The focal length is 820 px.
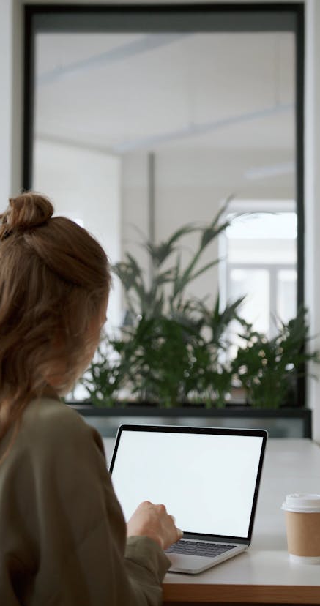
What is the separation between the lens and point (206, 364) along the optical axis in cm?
289

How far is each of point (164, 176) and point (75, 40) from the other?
0.65 meters

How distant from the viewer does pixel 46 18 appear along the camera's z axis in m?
3.25

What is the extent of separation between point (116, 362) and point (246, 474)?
62.7 inches

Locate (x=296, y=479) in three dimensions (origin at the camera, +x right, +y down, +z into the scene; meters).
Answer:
(0.34, 0.44, 2.03)

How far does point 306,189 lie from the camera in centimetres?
312

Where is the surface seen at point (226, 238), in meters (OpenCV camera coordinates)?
(0.29, -0.27, 3.53)

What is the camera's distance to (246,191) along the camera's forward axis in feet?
11.3

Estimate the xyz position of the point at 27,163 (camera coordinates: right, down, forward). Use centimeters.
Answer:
(-52, -55, 323)

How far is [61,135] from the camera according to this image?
3.77 metres

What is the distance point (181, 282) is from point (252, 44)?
1.03 metres

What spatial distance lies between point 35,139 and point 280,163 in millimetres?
992

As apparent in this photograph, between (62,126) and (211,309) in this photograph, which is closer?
(211,309)

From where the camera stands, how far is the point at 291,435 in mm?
2999

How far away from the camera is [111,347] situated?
305 cm

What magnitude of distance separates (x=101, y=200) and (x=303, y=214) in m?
1.14

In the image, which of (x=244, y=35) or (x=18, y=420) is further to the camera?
(x=244, y=35)

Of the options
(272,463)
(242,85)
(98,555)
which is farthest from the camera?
(242,85)

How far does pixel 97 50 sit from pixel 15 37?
1.27 feet

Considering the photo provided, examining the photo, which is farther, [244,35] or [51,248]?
[244,35]

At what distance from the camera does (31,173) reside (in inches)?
128

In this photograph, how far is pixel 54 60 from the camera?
3.34 m

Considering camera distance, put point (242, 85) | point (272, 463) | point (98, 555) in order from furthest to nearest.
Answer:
point (242, 85) > point (272, 463) > point (98, 555)
